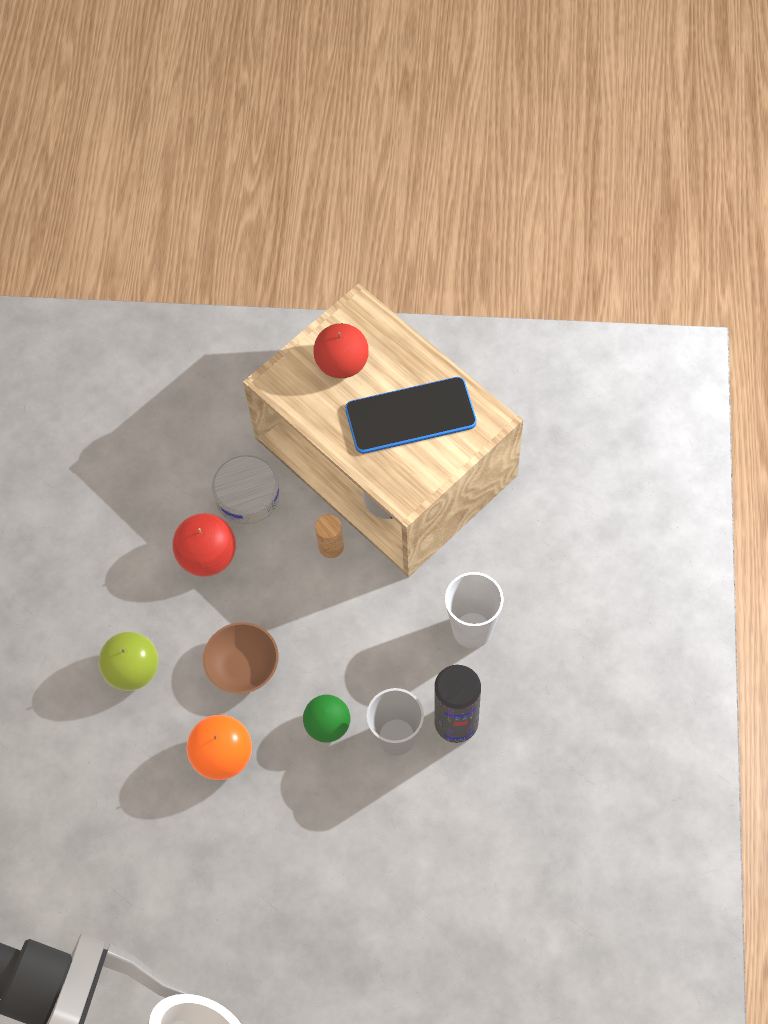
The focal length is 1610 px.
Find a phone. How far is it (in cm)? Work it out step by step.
Location: (410, 415)
Endpoints: (350, 428), (470, 401)
Apparent size = sqrt((470 - 350)^2 + (428 - 401)^2) = 123 px
True size ≈ 14.9 cm
Depth = focal length * true size / apparent size = 1610 * 14.9 / 123 = 195.0 cm
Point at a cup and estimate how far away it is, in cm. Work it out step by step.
Location: (395, 720)
Endpoints: (382, 748), (405, 690)
Apparent size = sqrt((405 - 382)^2 + (748 - 690)^2) = 62 px
True size ≈ 7.3 cm
Depth = focal length * true size / apparent size = 1610 * 7.3 / 62 = 189.6 cm
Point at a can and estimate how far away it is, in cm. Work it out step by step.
Location: (457, 703)
Endpoints: (434, 704), (479, 704)
Apparent size = 479 - 434 = 45 px
True size ≈ 5.1 cm
Depth = focal length * true size / apparent size = 1610 * 5.1 / 45 = 182.5 cm
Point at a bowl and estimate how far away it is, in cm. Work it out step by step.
Location: (240, 658)
Endpoints: (203, 658), (277, 658)
Apparent size = 277 - 203 = 74 px
True size ≈ 9.0 cm
Depth = focal length * true size / apparent size = 1610 * 9.0 / 74 = 195.8 cm
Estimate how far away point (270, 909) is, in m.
1.846
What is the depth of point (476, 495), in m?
2.003
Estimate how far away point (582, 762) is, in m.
1.911
